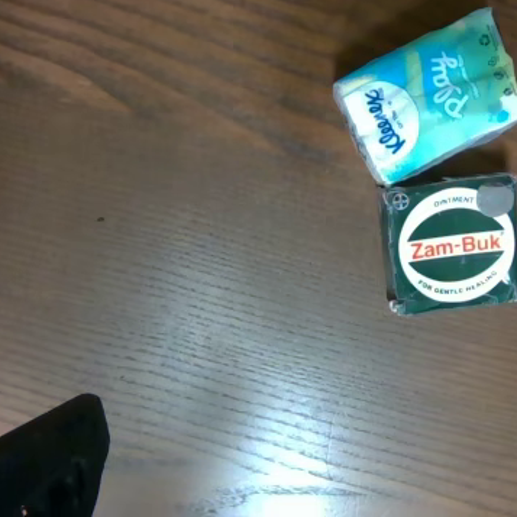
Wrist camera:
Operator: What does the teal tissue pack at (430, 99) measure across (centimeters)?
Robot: about 5.0 cm
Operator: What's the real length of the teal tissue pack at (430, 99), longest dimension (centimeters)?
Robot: about 7.6 cm
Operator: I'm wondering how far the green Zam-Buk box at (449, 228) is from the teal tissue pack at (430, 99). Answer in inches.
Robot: about 2.3 in
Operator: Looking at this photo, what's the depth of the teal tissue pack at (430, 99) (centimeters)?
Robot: about 20.2 cm
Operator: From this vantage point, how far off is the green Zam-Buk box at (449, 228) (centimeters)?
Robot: about 22.3 cm
